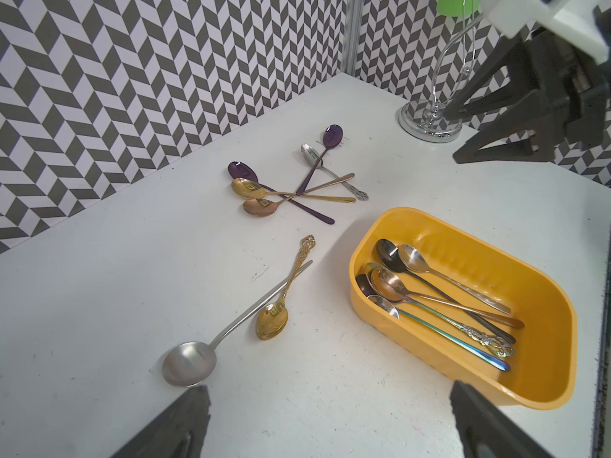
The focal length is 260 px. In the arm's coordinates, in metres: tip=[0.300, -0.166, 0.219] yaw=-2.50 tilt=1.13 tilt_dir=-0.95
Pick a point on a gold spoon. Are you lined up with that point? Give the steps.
Gold spoon: pixel (273, 317)
Where the gripper would land if lowered vertically: (303, 430)
Error right in the picture ≈ -0.037 m
Error up in the picture ≈ 0.105 m
Picture right, in the arm's axes = (cos(yaw), sin(yaw)) = (cos(-2.50), sin(-2.50)) = (-0.801, -0.598)
Picture up, in the arm's axes = (-sin(yaw), cos(yaw)) = (0.598, -0.801)
Move = error right · picture right + error up · picture up = -0.037 · (-0.801, -0.598) + 0.105 · (0.598, -0.801) = (0.092, -0.062) m
Target = tip + move = (0.300, -0.166) + (0.092, -0.062) = (0.392, -0.228) m
Length of the move = √(0.092² + (-0.062)²) = 0.111 m
Lined up (within 0.02 m)? 0.111 ≥ 0.02, so no
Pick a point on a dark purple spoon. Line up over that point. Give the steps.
Dark purple spoon: pixel (240, 170)
Where the gripper would land if lowered vertically: (303, 430)
Error right in the picture ≈ -0.117 m
Error up in the picture ≈ 0.356 m
Picture right, in the arm's axes = (cos(yaw), sin(yaw)) = (cos(-2.50), sin(-2.50)) = (-0.801, -0.598)
Picture up, in the arm's axes = (-sin(yaw), cos(yaw)) = (0.598, -0.801)
Move = error right · picture right + error up · picture up = -0.117 · (-0.801, -0.598) + 0.356 · (0.598, -0.801) = (0.307, -0.215) m
Target = tip + move = (0.300, -0.166) + (0.307, -0.215) = (0.607, -0.381) m
Length of the move = √(0.307² + (-0.215)²) = 0.375 m
Lined up before moving (within 0.02 m)? 0.375 ≥ 0.02, so no
